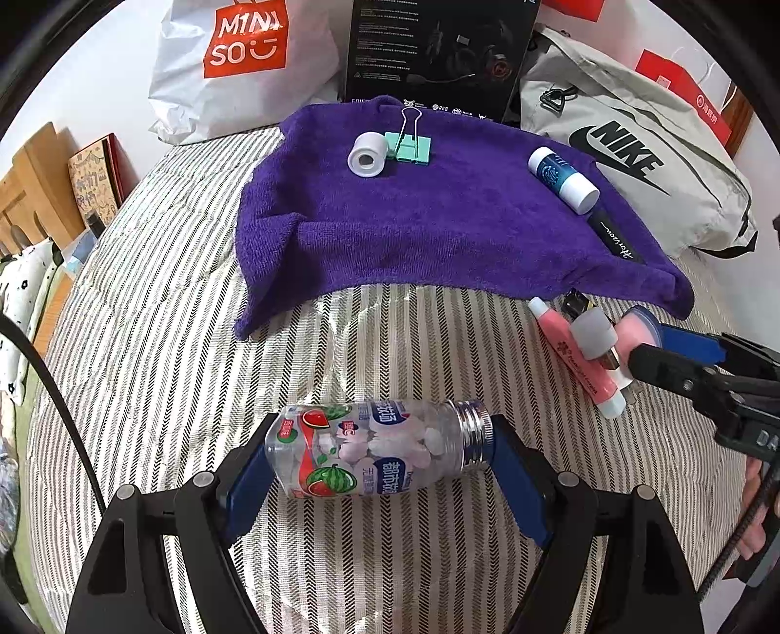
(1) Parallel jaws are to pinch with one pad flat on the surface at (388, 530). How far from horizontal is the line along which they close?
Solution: 90°
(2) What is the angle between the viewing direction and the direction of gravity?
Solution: 33°
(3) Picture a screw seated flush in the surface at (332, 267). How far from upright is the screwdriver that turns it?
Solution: 86°
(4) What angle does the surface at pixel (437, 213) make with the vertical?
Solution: 89°
